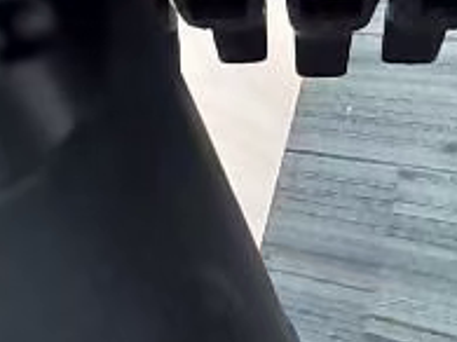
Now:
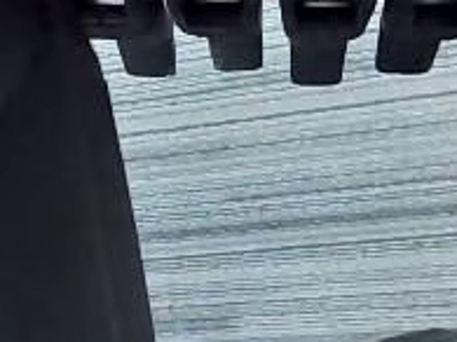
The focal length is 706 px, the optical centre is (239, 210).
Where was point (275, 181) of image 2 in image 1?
out of view
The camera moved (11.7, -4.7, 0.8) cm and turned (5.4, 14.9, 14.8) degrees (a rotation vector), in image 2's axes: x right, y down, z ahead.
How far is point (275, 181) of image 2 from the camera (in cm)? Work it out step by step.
In image 1: out of view, so can't triangulate
Depth ≈ 62.3 cm
